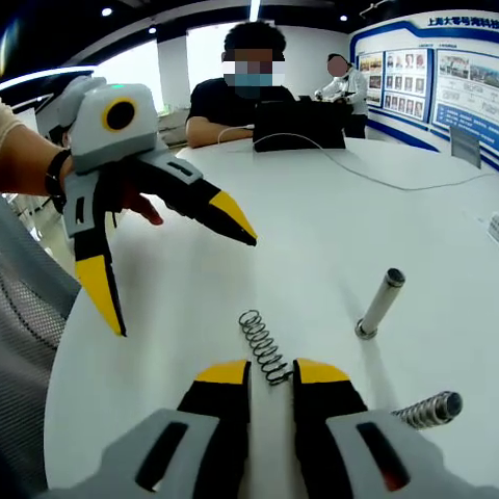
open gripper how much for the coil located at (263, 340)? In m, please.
0.017 meters
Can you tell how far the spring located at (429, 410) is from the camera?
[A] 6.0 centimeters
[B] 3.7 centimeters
A
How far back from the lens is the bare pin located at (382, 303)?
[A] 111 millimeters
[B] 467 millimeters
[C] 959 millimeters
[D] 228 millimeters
A
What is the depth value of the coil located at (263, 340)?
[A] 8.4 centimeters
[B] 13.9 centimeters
B
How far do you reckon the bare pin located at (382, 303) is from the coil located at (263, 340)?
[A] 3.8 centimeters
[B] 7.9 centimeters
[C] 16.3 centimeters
B
